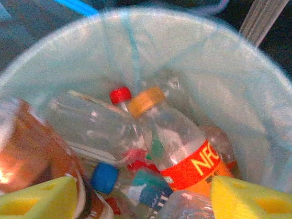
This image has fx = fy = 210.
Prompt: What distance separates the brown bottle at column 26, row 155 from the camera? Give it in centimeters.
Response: Maybe 13.9 cm.

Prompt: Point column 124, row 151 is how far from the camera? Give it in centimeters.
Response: Maybe 23.4 cm.

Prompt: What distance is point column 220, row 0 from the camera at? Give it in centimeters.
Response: Approximately 37.9 cm.

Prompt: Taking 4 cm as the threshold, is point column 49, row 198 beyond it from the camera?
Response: yes

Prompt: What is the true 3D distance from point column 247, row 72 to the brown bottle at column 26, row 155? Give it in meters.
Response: It's about 0.182 m.

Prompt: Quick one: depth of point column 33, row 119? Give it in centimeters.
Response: 14.4 cm from the camera.

